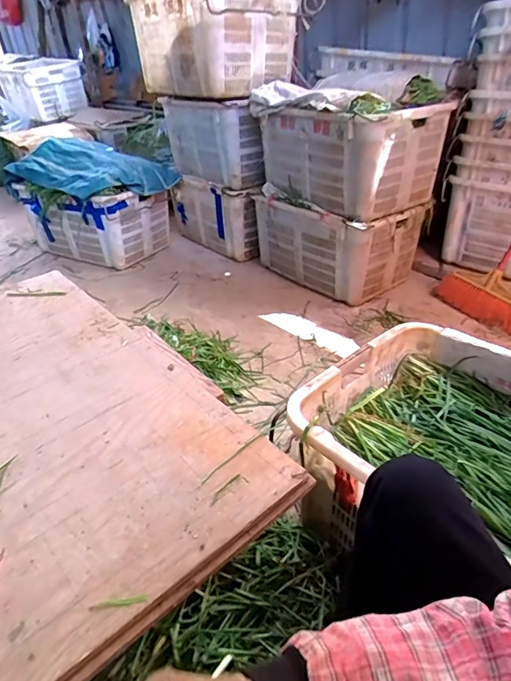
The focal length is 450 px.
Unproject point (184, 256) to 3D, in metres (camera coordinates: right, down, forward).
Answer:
(-0.342, -0.402, 2.134)

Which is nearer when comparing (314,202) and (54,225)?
(314,202)

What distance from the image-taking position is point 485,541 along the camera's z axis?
470 mm

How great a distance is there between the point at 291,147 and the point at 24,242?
151.0 cm

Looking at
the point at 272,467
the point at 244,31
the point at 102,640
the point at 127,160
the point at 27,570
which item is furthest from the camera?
the point at 127,160

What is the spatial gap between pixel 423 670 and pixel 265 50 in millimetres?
1821

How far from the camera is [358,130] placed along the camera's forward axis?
1347 mm

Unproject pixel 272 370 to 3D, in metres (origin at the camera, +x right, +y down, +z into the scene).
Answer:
(0.054, 0.097, 1.428)

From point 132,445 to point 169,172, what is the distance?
1642 mm

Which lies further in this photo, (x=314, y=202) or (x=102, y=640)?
(x=314, y=202)

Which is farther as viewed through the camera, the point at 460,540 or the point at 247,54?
the point at 247,54

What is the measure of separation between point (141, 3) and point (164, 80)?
0.254 meters

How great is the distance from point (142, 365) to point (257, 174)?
1.267 metres

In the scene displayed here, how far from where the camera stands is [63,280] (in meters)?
1.103

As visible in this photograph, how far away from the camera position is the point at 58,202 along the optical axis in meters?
1.939

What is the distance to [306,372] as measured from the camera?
142.7 cm

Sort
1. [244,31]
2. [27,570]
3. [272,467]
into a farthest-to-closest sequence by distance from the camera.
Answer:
1. [244,31]
2. [272,467]
3. [27,570]

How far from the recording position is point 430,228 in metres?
1.768

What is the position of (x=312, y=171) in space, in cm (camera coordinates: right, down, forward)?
(20.2, -59.9, 157.8)

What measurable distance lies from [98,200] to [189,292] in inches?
20.93

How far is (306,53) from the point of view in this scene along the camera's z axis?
6.694ft

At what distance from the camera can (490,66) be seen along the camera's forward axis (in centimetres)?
149.2

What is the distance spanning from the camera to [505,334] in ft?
5.087
